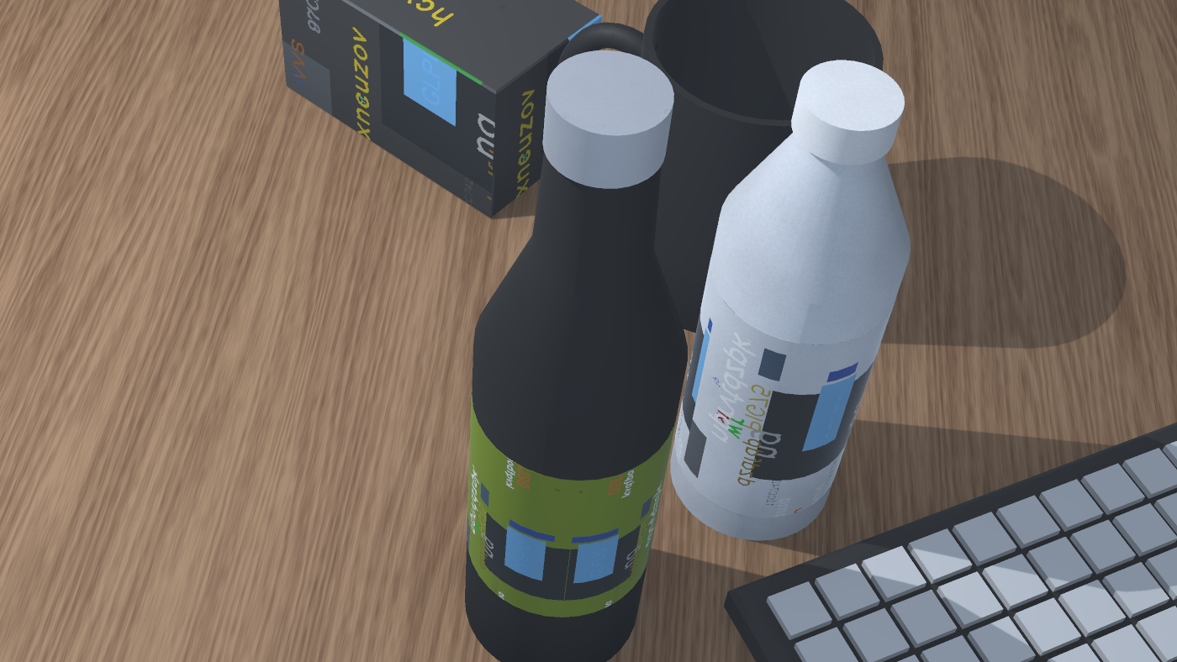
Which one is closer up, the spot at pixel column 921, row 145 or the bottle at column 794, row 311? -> the bottle at column 794, row 311
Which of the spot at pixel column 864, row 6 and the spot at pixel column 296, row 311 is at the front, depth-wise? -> the spot at pixel column 296, row 311
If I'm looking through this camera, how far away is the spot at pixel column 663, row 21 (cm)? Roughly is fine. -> 59 cm
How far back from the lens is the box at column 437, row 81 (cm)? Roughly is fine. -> 63 cm
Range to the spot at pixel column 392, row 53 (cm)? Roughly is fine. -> 64 cm
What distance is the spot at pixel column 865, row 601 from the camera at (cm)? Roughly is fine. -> 53 cm
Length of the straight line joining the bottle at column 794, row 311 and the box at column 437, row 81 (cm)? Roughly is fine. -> 22 cm
